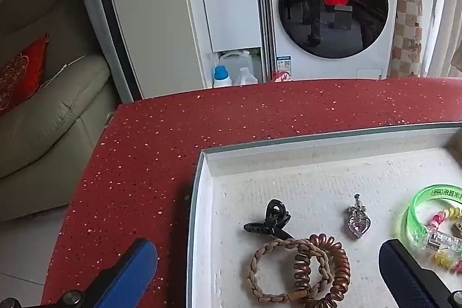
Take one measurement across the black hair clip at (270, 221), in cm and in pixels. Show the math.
Real span ≈ 2.8 cm
Edge pixels: (268, 234), (275, 199)
Apparent span = √((275 - 268)² + (234 - 199)²) = 36 px
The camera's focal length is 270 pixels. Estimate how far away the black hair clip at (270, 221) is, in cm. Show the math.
Depth = focal length × real span / apparent span = 270 × 2.8 / 36 = 21.0 cm
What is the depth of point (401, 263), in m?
0.090
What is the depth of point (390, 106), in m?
0.332
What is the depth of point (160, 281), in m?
0.192
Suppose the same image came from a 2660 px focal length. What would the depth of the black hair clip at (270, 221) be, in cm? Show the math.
Depth = focal length × real span / apparent span = 2660 × 2.8 / 36 = 206.9 cm
